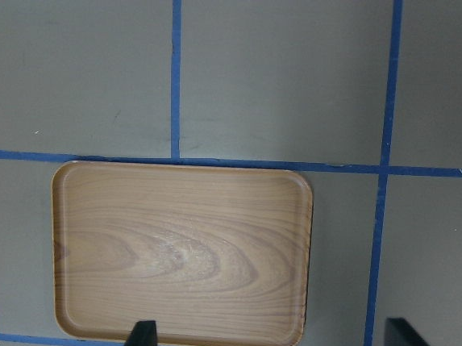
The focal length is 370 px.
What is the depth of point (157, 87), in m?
0.44
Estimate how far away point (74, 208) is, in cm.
46.1
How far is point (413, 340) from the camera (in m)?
0.13
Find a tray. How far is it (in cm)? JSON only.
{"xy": [193, 249], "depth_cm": 45.9}
